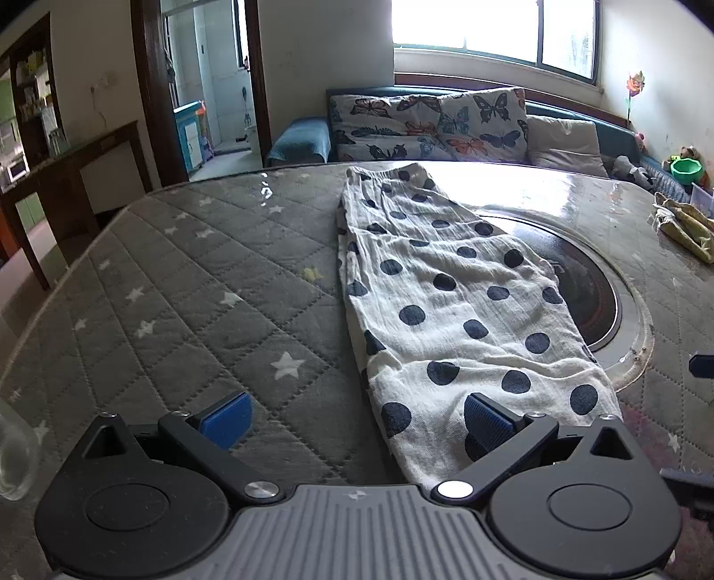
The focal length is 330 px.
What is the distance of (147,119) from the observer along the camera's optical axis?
158.6 centimetres

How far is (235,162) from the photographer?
2846mm

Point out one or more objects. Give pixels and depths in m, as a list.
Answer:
- bench (179,277): 0.310 m

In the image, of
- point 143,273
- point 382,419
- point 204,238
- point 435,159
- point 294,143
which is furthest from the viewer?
point 435,159

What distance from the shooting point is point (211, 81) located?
117.02 inches

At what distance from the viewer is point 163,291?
294mm

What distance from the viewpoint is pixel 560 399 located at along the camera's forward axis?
0.172m

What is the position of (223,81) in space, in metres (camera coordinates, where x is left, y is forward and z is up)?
(1.588, 2.993, 2.754)

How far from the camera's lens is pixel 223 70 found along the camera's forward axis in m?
2.901

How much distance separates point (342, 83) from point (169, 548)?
2.067m

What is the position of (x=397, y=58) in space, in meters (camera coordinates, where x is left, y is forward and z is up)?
(-0.290, 1.889, 1.871)

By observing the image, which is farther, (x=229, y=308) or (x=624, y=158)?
(x=624, y=158)

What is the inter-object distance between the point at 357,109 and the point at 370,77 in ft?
1.051

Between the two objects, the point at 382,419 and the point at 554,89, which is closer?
the point at 382,419

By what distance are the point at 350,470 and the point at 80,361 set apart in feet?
0.860

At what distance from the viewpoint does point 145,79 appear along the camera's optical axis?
138.2 centimetres

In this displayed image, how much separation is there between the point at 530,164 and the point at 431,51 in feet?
3.943

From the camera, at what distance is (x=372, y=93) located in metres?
1.555
